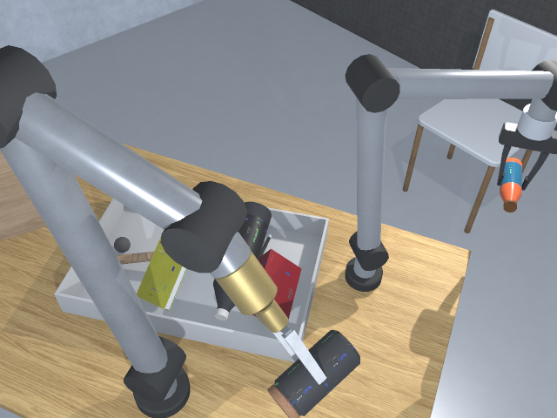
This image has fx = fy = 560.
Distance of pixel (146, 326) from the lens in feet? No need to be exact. 3
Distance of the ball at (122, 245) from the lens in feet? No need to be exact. 5
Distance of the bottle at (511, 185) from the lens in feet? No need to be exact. 4
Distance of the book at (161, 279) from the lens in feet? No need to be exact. 4
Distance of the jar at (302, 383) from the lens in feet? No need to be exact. 3
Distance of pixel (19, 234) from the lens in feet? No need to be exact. 5
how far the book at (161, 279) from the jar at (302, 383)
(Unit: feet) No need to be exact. 2
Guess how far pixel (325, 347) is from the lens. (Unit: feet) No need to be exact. 3
